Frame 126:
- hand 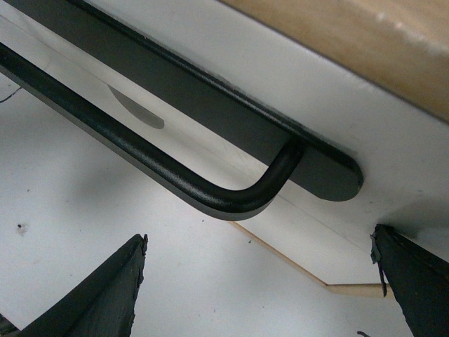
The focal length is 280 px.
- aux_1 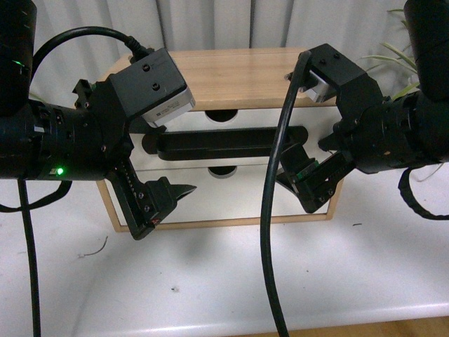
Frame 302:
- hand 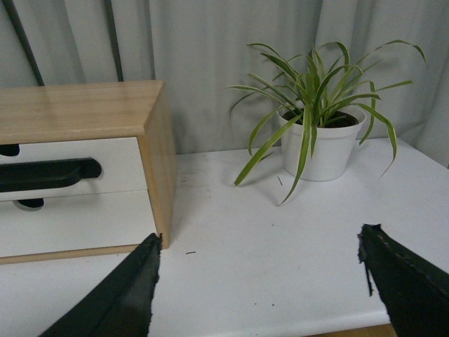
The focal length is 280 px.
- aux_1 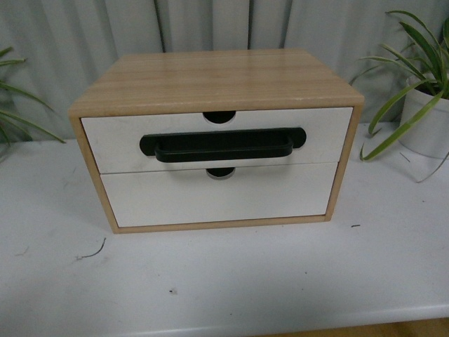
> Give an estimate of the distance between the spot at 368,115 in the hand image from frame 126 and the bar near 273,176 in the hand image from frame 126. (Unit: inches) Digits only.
1.1
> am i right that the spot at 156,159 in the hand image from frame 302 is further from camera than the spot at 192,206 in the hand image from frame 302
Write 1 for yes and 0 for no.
0
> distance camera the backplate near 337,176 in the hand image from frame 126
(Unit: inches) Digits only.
3.2
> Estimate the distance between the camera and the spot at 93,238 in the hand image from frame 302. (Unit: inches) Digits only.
16.9
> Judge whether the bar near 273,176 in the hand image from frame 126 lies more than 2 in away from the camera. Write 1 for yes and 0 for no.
1
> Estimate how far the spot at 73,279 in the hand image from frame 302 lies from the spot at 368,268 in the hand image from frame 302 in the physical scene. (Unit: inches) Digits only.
17.2
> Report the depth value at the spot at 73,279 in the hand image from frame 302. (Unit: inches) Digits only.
16.2
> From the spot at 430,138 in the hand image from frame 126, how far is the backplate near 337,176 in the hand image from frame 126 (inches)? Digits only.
1.0
